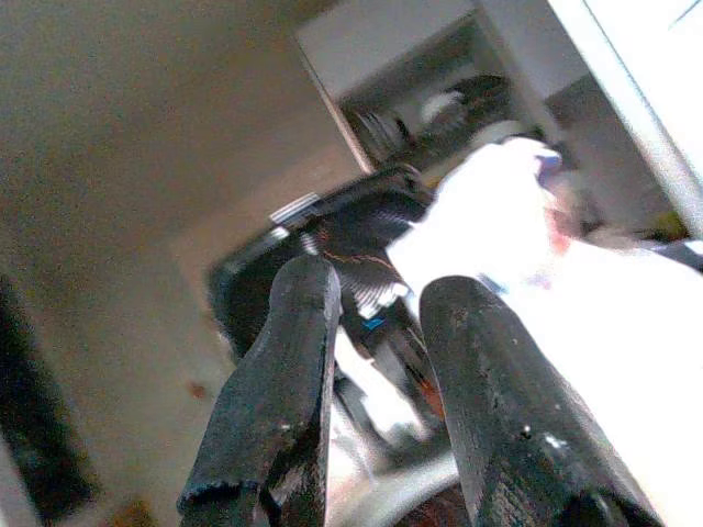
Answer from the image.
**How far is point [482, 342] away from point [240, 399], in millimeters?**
39mm

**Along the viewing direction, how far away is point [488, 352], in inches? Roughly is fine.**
3in

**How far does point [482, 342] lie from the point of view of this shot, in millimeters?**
73mm

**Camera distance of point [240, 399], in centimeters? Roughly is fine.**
6cm

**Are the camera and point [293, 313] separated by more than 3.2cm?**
Yes

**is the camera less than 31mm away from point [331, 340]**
No

